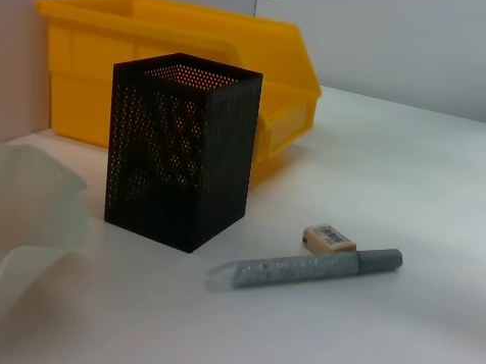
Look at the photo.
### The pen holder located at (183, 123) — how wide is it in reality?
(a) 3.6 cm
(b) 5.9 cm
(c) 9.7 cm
(c) 9.7 cm

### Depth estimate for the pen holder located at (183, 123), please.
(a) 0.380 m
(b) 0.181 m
(a) 0.380 m

